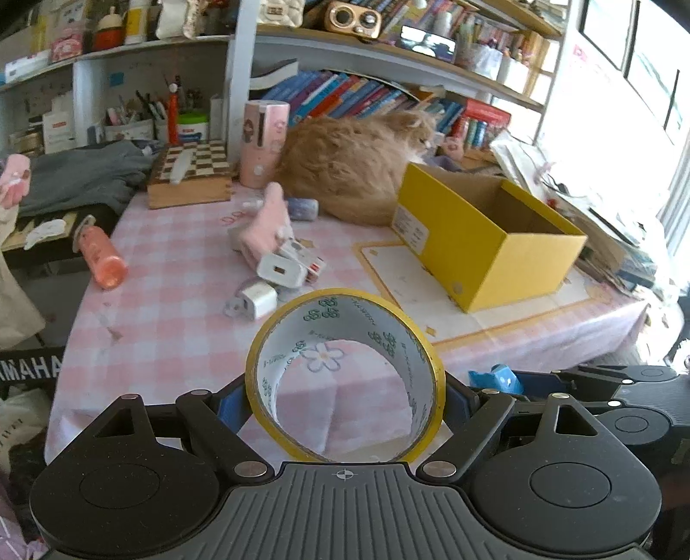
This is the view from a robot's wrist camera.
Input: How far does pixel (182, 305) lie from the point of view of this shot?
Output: 30.9 centimetres
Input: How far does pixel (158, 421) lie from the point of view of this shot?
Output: 8.0 centimetres
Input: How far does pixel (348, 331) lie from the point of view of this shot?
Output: 15.4 centimetres
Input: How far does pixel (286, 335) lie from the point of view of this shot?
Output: 14.2 centimetres
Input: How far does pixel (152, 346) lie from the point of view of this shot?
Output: 26.2 centimetres
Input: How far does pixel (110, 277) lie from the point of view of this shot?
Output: 29.1 centimetres
